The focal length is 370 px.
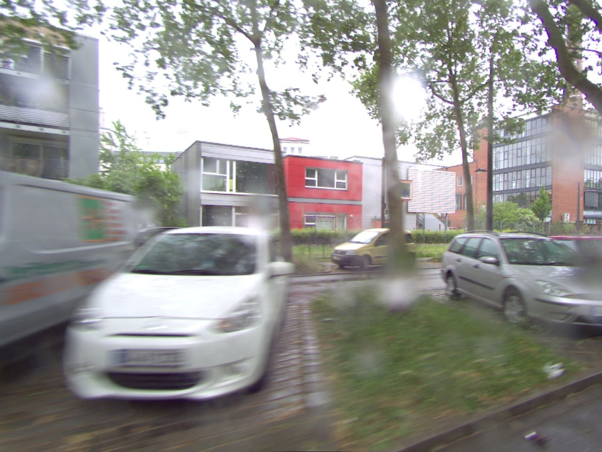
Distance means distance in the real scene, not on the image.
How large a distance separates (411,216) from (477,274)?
95.8 feet

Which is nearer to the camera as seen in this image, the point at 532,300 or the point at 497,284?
the point at 532,300

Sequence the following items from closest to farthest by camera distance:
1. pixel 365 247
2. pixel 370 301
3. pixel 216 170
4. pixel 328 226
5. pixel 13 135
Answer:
pixel 370 301
pixel 365 247
pixel 13 135
pixel 216 170
pixel 328 226

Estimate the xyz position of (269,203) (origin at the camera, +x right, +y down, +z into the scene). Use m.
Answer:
(-2.63, -1.81, 30.79)

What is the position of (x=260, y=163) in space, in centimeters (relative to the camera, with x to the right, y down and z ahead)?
(-332, -493, 3055)

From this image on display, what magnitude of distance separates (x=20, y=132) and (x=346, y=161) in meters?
21.9

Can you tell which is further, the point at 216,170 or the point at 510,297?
the point at 216,170

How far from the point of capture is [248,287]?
3.74 meters

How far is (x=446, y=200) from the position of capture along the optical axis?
3658 centimetres

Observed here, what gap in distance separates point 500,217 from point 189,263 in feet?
150

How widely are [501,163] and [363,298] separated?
2323 inches

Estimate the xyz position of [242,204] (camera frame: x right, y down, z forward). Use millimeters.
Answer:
(-4637, -1632, 29775)

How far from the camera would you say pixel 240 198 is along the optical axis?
29.7m

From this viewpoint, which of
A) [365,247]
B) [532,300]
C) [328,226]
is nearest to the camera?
[532,300]

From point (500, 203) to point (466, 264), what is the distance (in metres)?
41.9

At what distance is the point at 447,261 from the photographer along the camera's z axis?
847 centimetres

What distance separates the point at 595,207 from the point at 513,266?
5981cm

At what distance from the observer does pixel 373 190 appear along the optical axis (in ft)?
109

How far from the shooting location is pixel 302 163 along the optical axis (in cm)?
2999

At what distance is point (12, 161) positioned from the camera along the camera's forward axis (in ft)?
67.2

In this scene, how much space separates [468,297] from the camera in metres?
7.38

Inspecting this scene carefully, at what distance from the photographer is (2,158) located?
2150cm

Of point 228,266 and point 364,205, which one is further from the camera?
point 364,205
